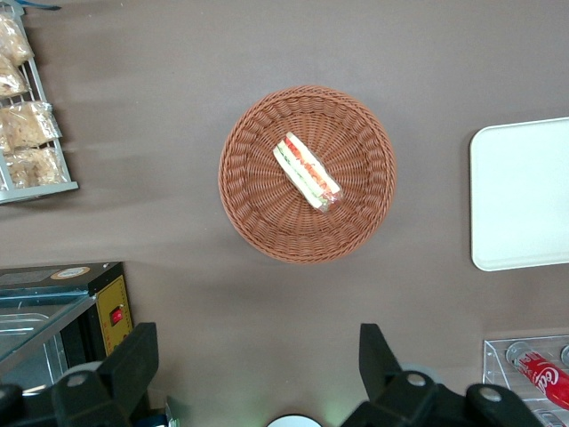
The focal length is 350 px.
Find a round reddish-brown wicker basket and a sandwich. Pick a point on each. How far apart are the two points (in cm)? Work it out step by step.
Round reddish-brown wicker basket: pixel (241, 178), depth: about 61.0 cm
Sandwich: pixel (307, 172), depth: about 53.0 cm
Offset across the image: about 11.1 cm
Depth offset = 61.0 - 53.0 = 8.0 cm
Distance = sqrt(offset across the image^2 + depth offset^2) = sqrt(11.1^2 + 8.0^2) = 13.7 cm
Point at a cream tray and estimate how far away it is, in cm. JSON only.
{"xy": [524, 197], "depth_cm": 62.4}
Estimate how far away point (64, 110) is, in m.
0.615
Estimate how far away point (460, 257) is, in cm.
65.1
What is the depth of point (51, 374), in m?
0.559
